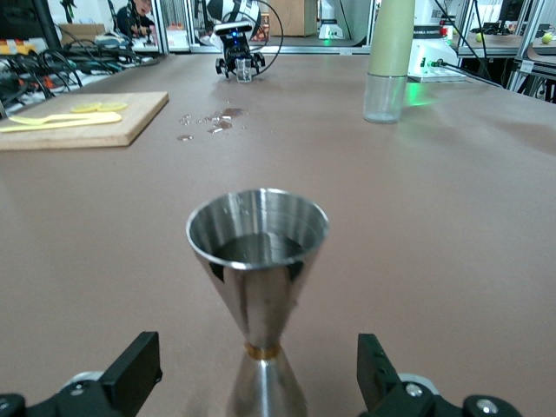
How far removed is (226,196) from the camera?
129 millimetres

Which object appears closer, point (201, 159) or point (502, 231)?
point (502, 231)

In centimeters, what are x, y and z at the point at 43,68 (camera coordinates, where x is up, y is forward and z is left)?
(42.2, 97.8, 69.8)

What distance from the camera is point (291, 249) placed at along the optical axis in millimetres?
134

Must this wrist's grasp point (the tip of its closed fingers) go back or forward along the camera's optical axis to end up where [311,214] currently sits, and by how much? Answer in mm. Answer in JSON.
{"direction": "back", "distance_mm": 37}

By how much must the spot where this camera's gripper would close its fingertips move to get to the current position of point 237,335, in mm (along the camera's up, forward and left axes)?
(-18, 52, 18)

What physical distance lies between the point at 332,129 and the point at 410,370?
468mm

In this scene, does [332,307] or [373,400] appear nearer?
[373,400]

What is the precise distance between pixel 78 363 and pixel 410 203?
12.86 inches

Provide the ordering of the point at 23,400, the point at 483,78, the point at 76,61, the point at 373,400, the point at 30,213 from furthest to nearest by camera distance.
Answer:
1. the point at 76,61
2. the point at 483,78
3. the point at 30,213
4. the point at 373,400
5. the point at 23,400

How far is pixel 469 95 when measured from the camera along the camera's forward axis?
842 mm

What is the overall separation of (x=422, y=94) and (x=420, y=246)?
27.55 inches

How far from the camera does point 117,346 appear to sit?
20.8 cm

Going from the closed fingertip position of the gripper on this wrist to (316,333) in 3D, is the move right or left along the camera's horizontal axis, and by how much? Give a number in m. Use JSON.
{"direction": "right", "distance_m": 0.034}

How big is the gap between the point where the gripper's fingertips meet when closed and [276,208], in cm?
7.1

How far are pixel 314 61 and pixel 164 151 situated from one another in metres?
1.153

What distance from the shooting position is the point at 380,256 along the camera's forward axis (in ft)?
0.939

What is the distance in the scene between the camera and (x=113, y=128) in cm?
54.1

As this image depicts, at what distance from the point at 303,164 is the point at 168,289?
267mm

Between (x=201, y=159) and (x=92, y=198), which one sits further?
(x=201, y=159)

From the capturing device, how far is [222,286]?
0.367ft

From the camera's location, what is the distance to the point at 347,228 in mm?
324

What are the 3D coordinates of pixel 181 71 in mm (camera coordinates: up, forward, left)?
(501, 1196, 356)

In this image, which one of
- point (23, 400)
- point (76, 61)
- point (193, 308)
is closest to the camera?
point (23, 400)

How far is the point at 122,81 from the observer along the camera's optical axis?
40.60 inches

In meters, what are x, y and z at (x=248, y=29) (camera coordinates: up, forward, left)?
(0.556, 1.021, 0.098)
